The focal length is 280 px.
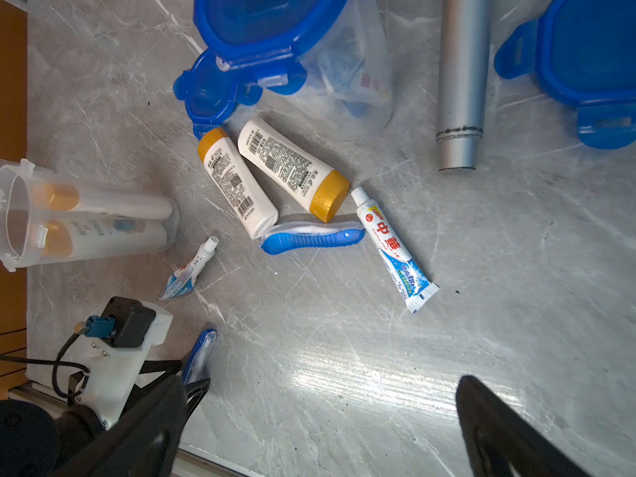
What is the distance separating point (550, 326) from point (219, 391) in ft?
1.06

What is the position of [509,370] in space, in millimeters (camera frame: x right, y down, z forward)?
(142, 91, 205)

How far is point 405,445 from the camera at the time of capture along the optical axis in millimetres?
237

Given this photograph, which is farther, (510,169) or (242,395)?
(242,395)

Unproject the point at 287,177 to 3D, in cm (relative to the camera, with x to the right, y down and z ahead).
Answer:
(-2.8, -5.2, 25.2)

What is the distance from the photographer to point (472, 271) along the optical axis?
214 mm

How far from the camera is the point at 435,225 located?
0.22m

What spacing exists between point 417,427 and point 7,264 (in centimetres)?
37.3

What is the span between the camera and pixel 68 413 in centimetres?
23.4

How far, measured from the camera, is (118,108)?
39.3 centimetres

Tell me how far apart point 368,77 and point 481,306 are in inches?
6.91

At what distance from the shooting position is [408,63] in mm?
231

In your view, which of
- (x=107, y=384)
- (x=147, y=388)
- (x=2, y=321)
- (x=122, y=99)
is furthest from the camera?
(x=2, y=321)

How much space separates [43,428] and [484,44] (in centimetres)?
35.1

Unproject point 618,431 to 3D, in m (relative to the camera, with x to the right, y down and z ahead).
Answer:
(0.196, 0.117, 0.181)

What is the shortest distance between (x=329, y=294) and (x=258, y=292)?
0.08 m

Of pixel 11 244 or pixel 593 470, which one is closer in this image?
pixel 593 470

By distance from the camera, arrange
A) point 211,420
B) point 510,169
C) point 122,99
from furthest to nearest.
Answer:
point 122,99 > point 211,420 > point 510,169

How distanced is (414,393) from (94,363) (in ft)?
0.92

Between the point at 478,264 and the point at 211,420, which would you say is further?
the point at 211,420

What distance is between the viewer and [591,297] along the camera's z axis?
0.18 meters

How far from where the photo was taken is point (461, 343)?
21.8 cm

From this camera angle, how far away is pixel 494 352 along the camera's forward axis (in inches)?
8.22
